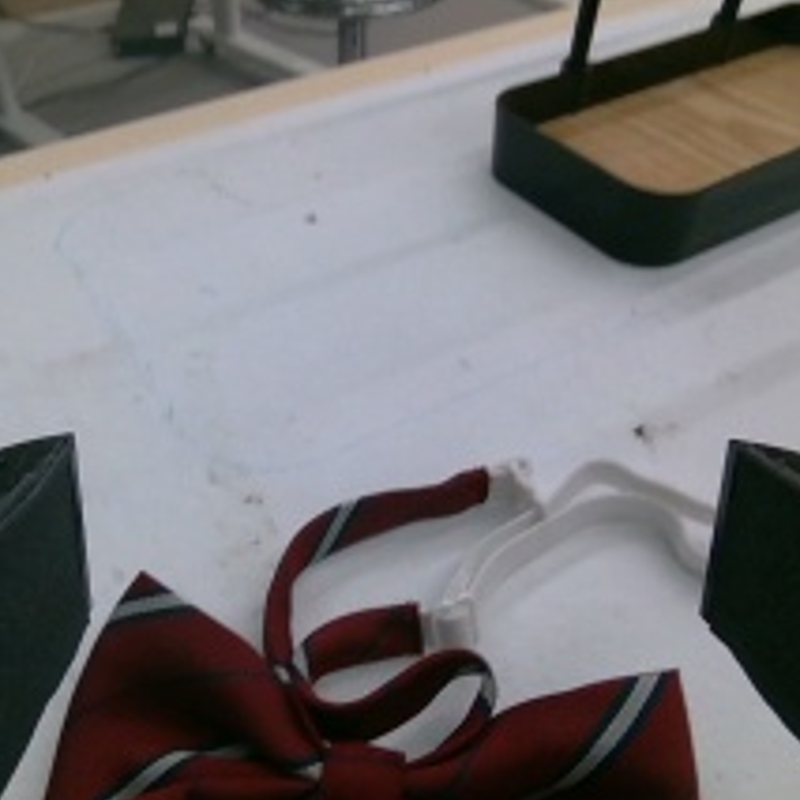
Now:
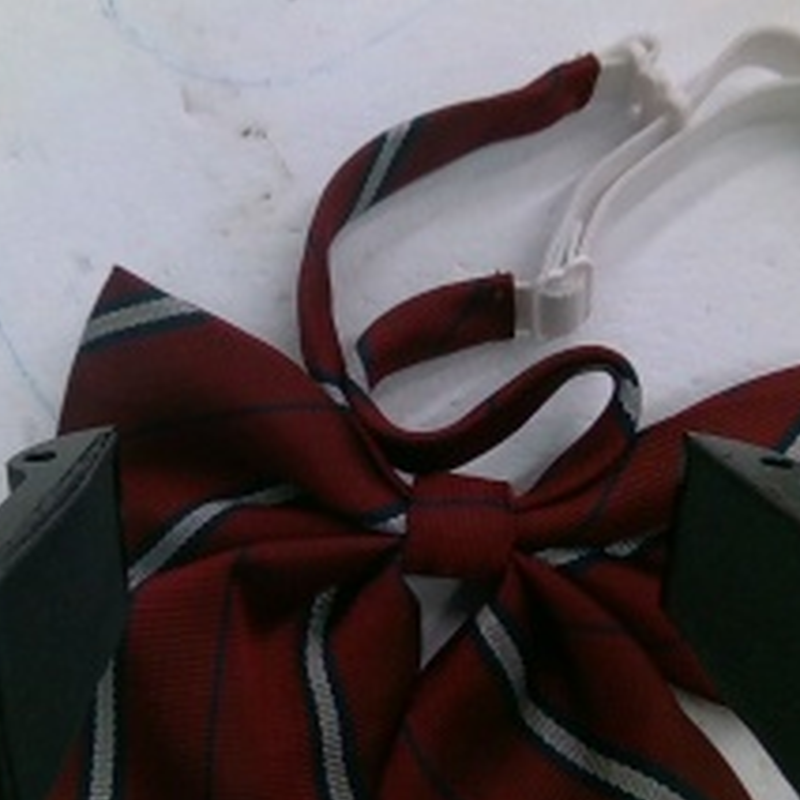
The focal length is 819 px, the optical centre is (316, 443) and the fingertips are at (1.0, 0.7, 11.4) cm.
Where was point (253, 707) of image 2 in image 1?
out of view
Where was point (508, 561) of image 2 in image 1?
out of view
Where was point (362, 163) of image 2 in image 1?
[322, 523]
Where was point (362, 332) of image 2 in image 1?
[308, 635]
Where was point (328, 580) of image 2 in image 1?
out of view
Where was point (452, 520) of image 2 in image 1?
[356, 771]
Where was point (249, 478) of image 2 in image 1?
[210, 736]
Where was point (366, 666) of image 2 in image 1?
out of view
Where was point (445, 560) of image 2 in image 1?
out of view
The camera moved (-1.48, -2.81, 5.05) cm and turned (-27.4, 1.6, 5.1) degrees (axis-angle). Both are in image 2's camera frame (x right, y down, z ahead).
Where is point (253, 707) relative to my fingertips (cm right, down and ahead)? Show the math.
In image 1: out of view, so can't triangulate
Estimated depth ≈ 11.9 cm
Right of the camera = (x - centre x) * depth / focal length = (253 - 316) * 11.9 / 819 = -0.9 cm
Down from the camera = (y - centre y) * depth / focal length = (707 - 443) * 11.9 / 819 = 3.8 cm
Offset = (right, down, depth) - fingertips = (-0.9, 3.8, 11.9) - (1.0, 0.7, 11.4) = (-1.9, 3.1, 0.5) cm
Between the fingers? no
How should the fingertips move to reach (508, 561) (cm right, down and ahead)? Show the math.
In image 1: out of view, so can't triangulate
Estimated depth ≈ 11.9 cm
Right of the camera = (x - centre x) * depth / focal length = (508 - 316) * 11.9 / 819 = 2.8 cm
Down from the camera = (y - centre y) * depth / focal length = (561 - 443) * 11.9 / 819 = 1.7 cm
Offset = (right, down, depth) - fingertips = (2.8, 1.7, 11.9) - (1.0, 0.7, 11.4) = (1.8, 1.0, 0.5) cm
Between the fingers? maybe
